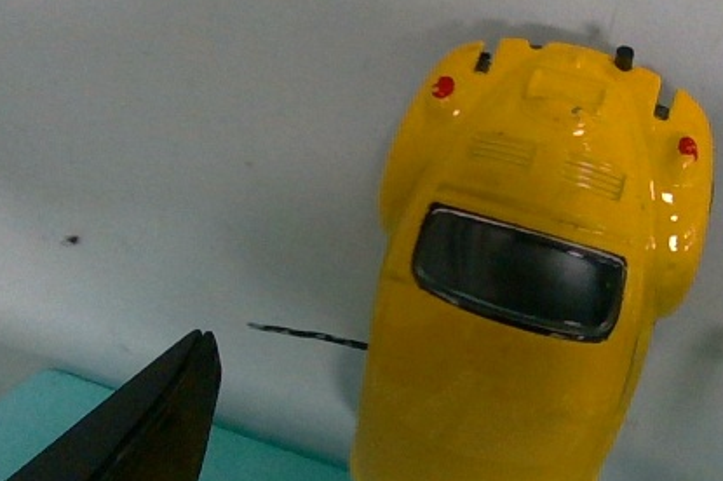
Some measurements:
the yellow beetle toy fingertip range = 1.5 cm
